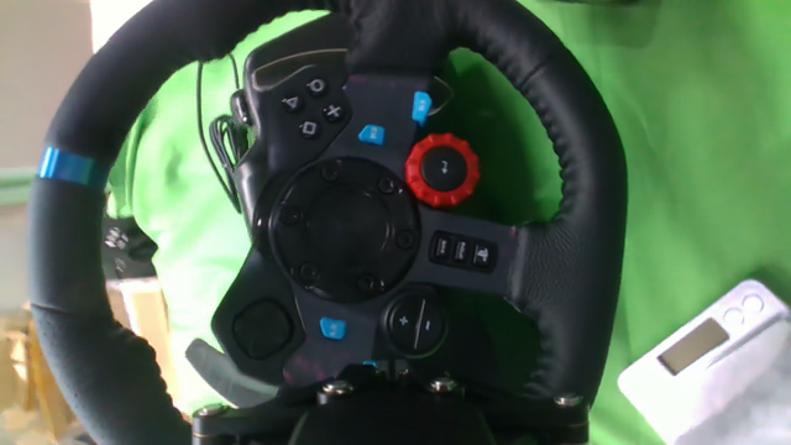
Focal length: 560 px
> The red round button is how far from the camera (cm)?
27cm
> How far should the jaws open to grab the red round button (cm)?
3cm
